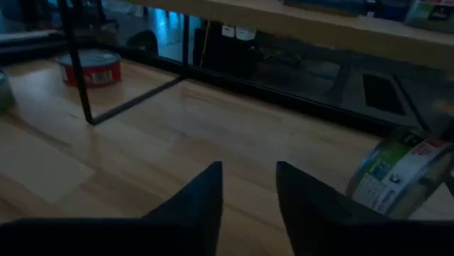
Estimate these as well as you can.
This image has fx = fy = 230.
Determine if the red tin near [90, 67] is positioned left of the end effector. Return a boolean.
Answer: true
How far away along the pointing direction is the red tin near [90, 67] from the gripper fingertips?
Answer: Approx. 24.3 cm.
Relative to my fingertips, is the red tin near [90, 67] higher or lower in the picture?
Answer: Higher.
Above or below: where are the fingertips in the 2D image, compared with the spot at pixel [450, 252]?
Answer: Above.
